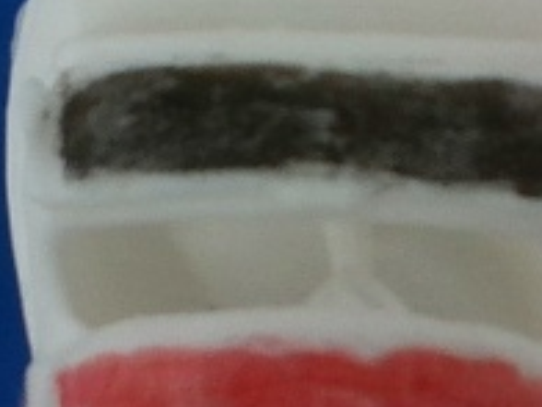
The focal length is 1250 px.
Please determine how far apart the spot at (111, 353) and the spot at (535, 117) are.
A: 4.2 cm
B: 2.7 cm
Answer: A
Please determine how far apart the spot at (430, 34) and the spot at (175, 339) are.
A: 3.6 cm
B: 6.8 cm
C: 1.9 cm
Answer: A
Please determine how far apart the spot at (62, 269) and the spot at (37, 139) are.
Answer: 1.2 cm
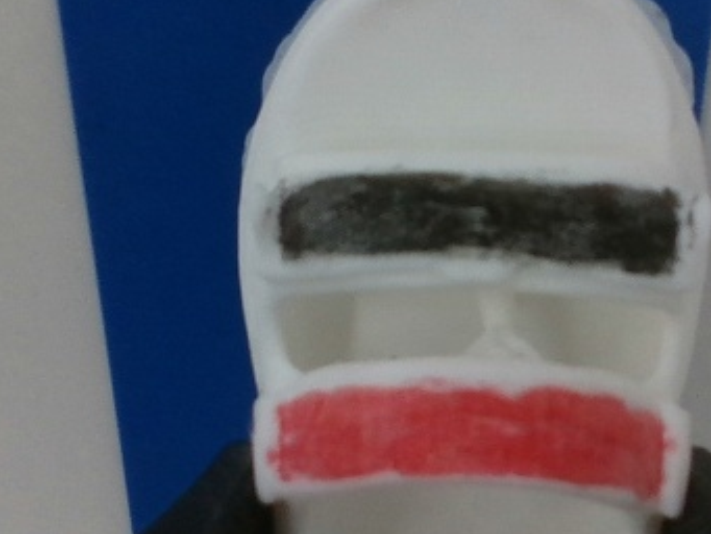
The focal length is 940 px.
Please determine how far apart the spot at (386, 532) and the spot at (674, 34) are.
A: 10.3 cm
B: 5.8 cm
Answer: A
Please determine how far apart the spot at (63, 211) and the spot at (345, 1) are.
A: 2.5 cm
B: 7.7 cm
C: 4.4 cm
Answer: B
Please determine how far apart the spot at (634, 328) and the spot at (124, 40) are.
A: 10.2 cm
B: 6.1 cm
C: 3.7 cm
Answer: A
